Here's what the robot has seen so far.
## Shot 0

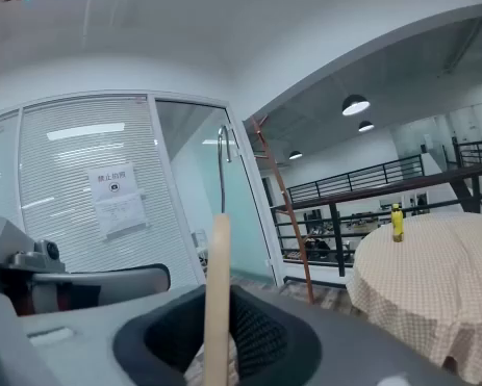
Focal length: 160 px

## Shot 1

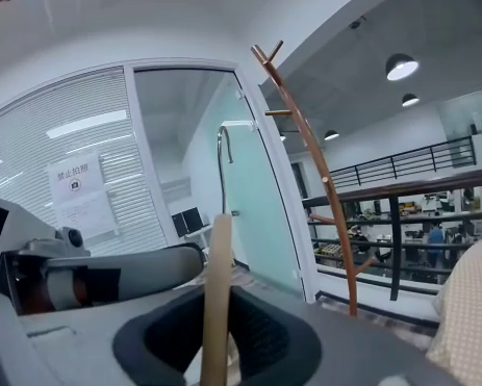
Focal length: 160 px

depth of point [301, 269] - 1.33 m
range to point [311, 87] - 4.04 m
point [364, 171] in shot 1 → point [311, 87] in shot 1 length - 3.98 m
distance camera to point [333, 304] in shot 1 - 1.23 m
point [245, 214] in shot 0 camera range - 2.05 m
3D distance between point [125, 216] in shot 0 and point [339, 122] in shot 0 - 7.31 m
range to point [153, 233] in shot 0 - 1.06 m
